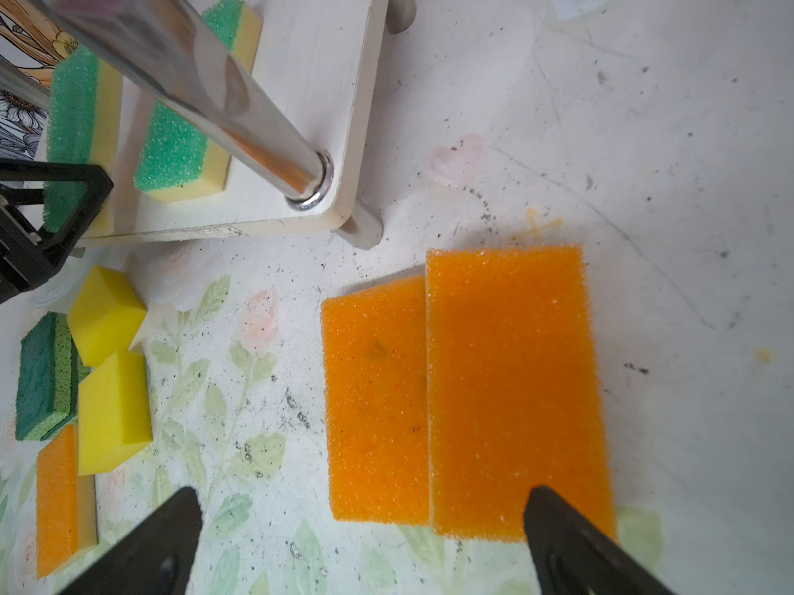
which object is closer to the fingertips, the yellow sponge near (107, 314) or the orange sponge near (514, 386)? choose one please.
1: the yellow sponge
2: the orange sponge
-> 2: the orange sponge
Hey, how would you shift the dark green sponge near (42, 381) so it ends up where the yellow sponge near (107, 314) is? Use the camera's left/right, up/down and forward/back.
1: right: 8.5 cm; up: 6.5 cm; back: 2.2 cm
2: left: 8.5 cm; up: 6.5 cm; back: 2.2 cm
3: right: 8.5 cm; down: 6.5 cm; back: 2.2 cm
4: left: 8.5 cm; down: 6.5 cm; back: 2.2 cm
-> 1: right: 8.5 cm; up: 6.5 cm; back: 2.2 cm
